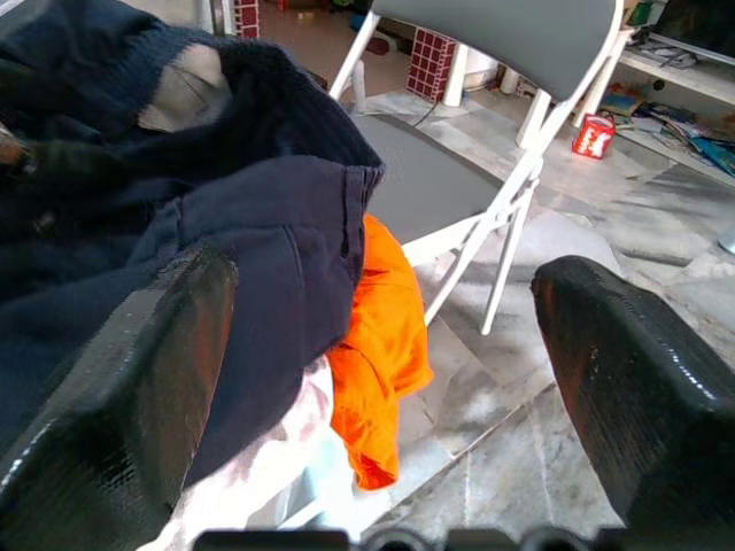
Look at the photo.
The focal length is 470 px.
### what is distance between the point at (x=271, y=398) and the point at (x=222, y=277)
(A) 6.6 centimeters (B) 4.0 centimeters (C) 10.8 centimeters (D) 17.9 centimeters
C

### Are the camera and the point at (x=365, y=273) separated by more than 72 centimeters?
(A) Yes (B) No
B

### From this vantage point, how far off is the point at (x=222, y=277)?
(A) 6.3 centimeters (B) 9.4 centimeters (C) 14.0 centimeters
B

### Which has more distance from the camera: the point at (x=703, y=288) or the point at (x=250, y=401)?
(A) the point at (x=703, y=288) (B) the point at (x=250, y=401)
A

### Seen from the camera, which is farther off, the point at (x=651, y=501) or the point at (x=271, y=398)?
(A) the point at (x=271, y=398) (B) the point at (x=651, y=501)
A

